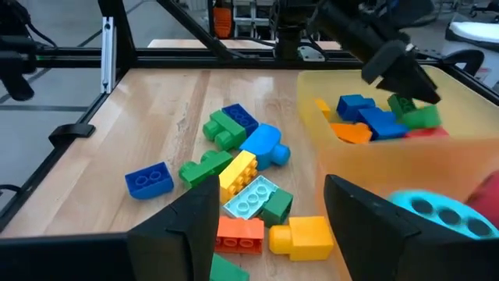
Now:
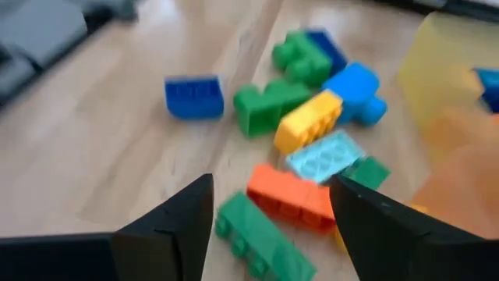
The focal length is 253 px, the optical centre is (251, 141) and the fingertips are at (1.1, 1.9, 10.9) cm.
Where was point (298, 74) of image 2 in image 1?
[223, 143]
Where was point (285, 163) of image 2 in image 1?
[223, 210]
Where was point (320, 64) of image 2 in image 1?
[237, 131]
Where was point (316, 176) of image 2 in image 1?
[249, 212]
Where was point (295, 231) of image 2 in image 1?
[240, 256]
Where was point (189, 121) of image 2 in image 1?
[149, 200]
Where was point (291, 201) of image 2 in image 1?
[230, 235]
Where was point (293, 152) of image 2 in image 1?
[229, 200]
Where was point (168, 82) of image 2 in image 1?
[127, 175]
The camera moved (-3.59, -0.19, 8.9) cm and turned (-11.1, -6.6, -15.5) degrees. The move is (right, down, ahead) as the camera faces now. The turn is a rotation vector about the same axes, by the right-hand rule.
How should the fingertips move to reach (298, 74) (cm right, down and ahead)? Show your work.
In image 1: (223, 143)
Lens distortion: small
Corrected for the turn = (223, 143) rotated by (11.1, 6.6, 15.5) degrees = (259, 90)
Shift in x = 259 - 298 = -39 px
Pixels from centre = 259 - 251 = 8 px
Depth = (focal length * move right - pixels from centre * move ahead) / shift = (253 * (-3.59) - 8 * 8.9) / (-39) = (-908.27 - 71.2) / (-39) = -979.47 / (-39) = 25.1 cm
Right of the camera = (x - centre x) * depth / focal length = (298 - 251) * 25.1 / 253 = 4.7 cm
Down from the camera = (y - centre y) * depth / focal length = (74 - 141) * 25.1 / 253 = -6.6 cm
From the fingertips = (right, down, depth) - fingertips = (4.7, -6.6, 25.1) - (1.1, 1.9, 10.9) = (3.6, -8.5, 14.2) cm
Would the fingertips close on that exact spot? no
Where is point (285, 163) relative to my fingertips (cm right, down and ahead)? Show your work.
In image 1: (223, 210)
Lens distortion: small
Corrected for the turn = (223, 210) rotated by (11.1, 6.6, 15.5) degrees = (242, 154)
Shift in x = 242 - 285 = -43 px
Pixels from centre = 242 - 251 = -9 px
Depth = (focal length * move right - pixels from centre * move ahead) / shift = (253 * (-3.59) - (-9) * 8.9) / (-43) = (-908.27 - (-80.1)) / (-43) = -828.17 / (-43) = 19.3 cm
Right of the camera = (x - centre x) * depth / focal length = (285 - 251) * 19.3 / 253 = 2.6 cm
Down from the camera = (y - centre y) * depth / focal length = (163 - 141) * 19.3 / 253 = 1.7 cm
From the fingertips = (right, down, depth) - fingertips = (2.6, 1.7, 19.3) - (1.1, 1.9, 10.9) = (1.5, -0.2, 8.4) cm
Would the fingertips close on that exact spot? no
